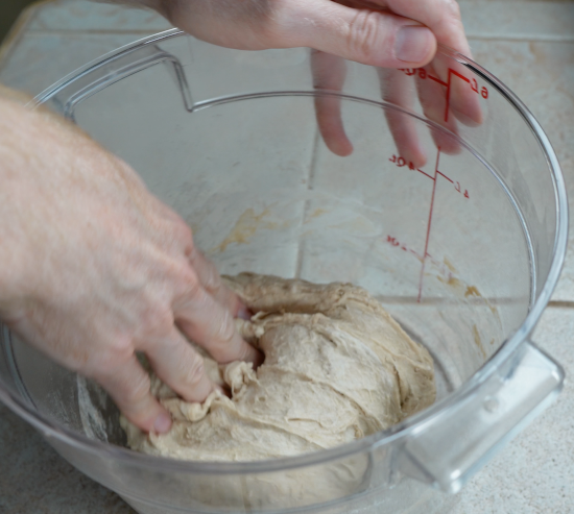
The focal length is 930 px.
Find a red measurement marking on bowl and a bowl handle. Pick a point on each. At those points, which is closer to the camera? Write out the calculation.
Red measurement marking on bowl: at (429, 223), depth ≈ 64.6 cm
Bowl handle: at (482, 420), depth ≈ 43.5 cm
Comparison: 43.5 < 64.6
Closer: bowl handle
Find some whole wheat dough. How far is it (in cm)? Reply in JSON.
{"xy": [301, 376], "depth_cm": 56.0}
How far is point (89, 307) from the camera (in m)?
0.455
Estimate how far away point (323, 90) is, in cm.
62.8
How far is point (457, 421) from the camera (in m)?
0.433
